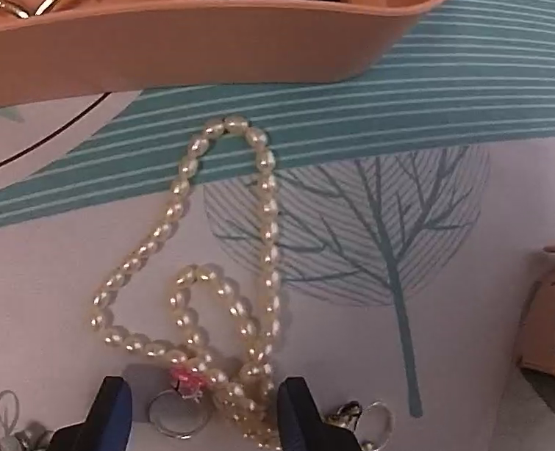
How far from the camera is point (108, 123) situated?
0.122 m

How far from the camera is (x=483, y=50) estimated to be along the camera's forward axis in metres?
0.150

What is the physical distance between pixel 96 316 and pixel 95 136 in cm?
5.2

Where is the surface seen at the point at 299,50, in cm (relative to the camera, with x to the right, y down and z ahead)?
(0.7, -4.5, 11.1)

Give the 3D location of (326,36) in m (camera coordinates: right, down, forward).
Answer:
(0.013, -0.046, 0.103)

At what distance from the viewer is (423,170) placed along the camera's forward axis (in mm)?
140

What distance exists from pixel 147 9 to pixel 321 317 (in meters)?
0.094

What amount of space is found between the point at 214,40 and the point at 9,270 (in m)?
0.085

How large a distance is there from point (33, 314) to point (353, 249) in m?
0.096

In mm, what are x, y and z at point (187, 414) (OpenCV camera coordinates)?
(-25, 54, 120)

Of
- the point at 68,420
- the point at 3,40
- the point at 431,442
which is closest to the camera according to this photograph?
the point at 3,40

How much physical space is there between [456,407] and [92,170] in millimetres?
139

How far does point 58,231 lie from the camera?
11.7 centimetres

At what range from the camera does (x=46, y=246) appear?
11.6 cm

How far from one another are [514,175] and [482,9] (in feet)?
0.220

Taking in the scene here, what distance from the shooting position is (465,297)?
140mm

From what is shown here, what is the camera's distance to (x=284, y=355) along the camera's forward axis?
127 millimetres

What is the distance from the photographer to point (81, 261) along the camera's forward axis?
4.64 inches

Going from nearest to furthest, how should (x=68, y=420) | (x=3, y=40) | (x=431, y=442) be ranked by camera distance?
(x=3, y=40) → (x=68, y=420) → (x=431, y=442)

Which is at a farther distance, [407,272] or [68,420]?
[407,272]

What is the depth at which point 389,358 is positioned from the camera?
0.437 feet

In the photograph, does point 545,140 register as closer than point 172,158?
No
